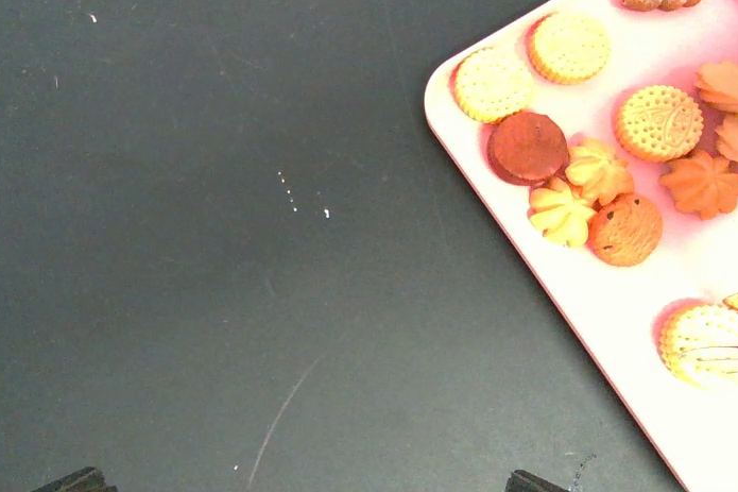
i need the depth for the brown cookie seen at (628, 223)
Reply in plain English.

Looks like 26.0cm.

the brown cookie seen at (628, 223), width
Reply in plain English.

Approximately 4.3cm.

From this vantage point, how far off is the pink tray? Reply in plain English.

The depth is 26.8cm.

